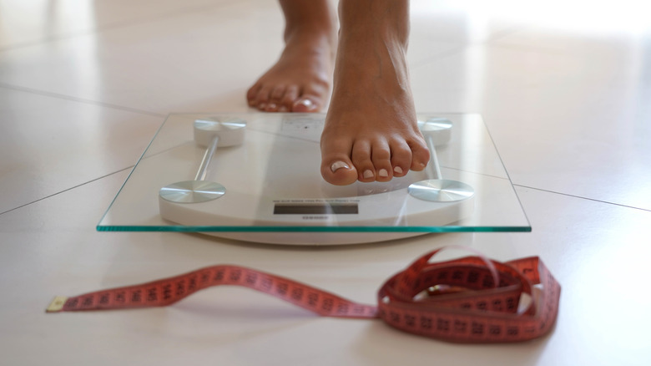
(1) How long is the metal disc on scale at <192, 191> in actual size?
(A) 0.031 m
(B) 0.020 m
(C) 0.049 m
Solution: (C) 0.049 m
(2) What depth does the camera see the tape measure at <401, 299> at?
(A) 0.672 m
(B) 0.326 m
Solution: (A) 0.672 m
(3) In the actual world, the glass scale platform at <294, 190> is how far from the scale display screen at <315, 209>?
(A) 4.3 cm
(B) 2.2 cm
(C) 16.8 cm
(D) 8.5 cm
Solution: (A) 4.3 cm
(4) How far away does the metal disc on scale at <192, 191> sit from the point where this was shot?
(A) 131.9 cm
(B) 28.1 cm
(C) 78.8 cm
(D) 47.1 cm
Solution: (C) 78.8 cm
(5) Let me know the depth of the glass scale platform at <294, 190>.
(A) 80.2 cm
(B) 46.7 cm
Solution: (A) 80.2 cm
